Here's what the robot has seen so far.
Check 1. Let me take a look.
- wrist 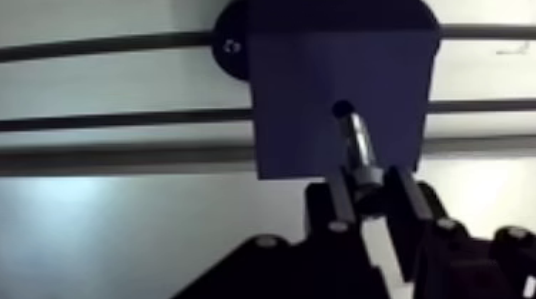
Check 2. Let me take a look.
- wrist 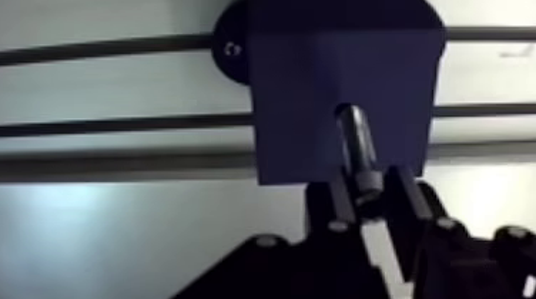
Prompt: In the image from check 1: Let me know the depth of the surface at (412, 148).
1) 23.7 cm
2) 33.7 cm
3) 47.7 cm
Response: 1

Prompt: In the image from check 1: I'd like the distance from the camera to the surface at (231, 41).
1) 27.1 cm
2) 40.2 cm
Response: 1

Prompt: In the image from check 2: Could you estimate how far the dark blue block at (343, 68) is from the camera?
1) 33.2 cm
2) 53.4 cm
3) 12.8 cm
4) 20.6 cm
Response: 4

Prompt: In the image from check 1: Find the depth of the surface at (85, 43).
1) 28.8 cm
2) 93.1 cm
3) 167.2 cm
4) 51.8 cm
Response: 1

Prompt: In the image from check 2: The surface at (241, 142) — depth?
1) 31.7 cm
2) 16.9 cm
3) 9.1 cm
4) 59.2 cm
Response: 1

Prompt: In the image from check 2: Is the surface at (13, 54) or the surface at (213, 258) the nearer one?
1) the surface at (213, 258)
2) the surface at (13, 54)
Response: 2

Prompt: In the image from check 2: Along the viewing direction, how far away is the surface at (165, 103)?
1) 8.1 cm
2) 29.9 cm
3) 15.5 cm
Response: 2

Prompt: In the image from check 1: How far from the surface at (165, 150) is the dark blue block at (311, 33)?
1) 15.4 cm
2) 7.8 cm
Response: 1

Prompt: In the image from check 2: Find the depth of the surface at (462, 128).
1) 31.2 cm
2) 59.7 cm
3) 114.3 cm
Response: 1

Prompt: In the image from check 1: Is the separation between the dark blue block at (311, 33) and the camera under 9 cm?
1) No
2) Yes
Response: 1

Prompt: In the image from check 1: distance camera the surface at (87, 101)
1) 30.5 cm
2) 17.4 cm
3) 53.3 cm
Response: 1

